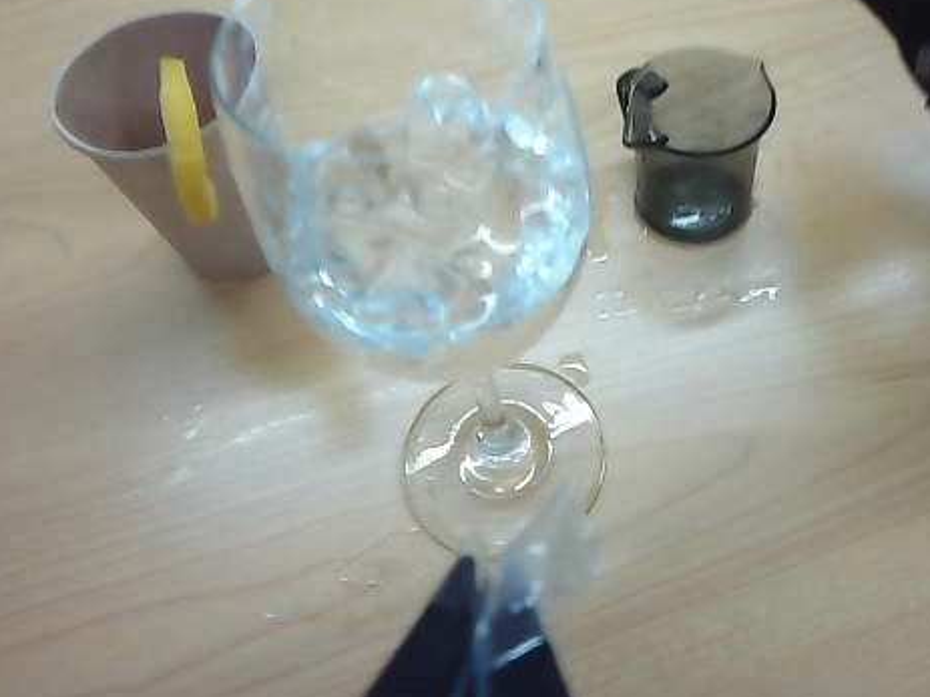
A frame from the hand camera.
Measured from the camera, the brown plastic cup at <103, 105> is 349 mm away.
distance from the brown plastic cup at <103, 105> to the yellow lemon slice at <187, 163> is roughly 92 mm
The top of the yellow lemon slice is 120 mm above the work surface.
